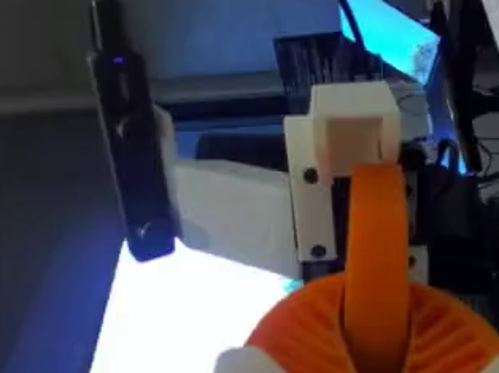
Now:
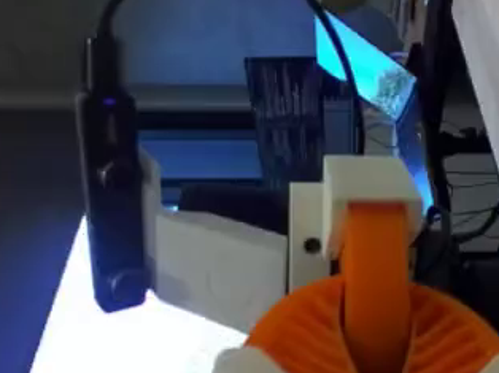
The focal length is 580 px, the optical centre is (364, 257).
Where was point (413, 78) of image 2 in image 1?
[437, 38]
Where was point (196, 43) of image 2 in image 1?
[226, 29]
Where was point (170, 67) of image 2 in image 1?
[204, 55]
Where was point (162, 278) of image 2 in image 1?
[187, 226]
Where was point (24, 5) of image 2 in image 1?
[62, 7]
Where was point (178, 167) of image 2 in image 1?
hidden
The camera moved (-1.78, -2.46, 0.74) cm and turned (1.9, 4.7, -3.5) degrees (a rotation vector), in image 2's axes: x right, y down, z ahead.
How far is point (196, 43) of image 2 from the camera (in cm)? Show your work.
Match in image 1: (226, 29)
Lens distortion: small
With the camera's turn undone = (226, 29) rotated by (-1.9, -4.7, 3.5) degrees = (191, 37)
Disparity in y = 37 - 43 = -6 px, too small to triangulate
Estimated depth: about 183.1 cm
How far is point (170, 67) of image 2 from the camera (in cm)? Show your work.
Match in image 1: (204, 55)
Lens distortion: small
With the camera's turn undone = (204, 55) rotated by (-1.9, -4.7, 3.5) degrees = (166, 61)
Disparity in y = 61 - 67 = -6 px, too small to triangulate
Estimated depth: about 190.0 cm
